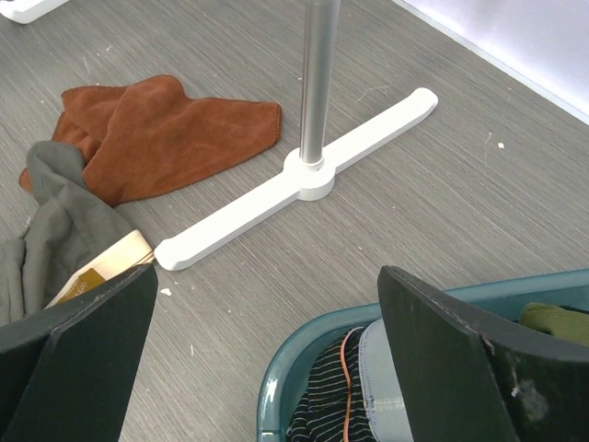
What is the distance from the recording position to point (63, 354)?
0.267ft

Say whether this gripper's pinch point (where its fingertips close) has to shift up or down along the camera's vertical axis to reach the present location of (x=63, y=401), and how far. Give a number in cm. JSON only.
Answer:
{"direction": "down", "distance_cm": 1.9}

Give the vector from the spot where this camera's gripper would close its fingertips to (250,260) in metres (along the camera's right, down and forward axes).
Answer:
(-0.035, 0.021, 0.267)

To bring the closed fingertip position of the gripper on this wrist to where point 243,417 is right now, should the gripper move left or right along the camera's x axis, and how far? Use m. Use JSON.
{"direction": "left", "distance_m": 0.034}

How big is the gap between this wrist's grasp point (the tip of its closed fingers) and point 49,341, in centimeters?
8.1

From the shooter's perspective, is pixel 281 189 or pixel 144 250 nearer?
pixel 144 250

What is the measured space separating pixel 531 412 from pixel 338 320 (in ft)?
0.81

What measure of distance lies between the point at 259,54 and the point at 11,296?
0.42 m

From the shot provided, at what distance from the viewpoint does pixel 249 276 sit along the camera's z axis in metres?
0.41

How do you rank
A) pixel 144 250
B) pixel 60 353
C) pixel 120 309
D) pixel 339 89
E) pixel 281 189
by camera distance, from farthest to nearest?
pixel 339 89 → pixel 281 189 → pixel 144 250 → pixel 120 309 → pixel 60 353

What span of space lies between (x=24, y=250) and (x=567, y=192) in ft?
1.85

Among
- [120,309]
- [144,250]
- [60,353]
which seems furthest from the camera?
[144,250]

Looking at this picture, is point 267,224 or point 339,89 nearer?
point 267,224

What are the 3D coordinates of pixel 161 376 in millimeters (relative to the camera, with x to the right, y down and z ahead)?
(-124, 144, 361)

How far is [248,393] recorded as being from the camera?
35.8 cm

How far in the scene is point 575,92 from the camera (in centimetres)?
52.5

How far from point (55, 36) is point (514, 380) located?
0.68 meters

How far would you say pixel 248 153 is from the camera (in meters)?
0.47

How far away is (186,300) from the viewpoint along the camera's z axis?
15.47 inches

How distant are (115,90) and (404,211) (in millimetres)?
371

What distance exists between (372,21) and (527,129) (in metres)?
0.26

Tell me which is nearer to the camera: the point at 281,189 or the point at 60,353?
the point at 60,353

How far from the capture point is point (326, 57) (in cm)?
30.5

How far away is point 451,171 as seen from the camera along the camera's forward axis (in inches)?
18.66

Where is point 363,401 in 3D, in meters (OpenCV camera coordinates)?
(0.046, 0.119, 0.264)

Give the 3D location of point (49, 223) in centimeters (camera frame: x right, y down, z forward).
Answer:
(-21.3, 0.2, 33.3)

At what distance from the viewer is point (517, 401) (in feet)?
0.22
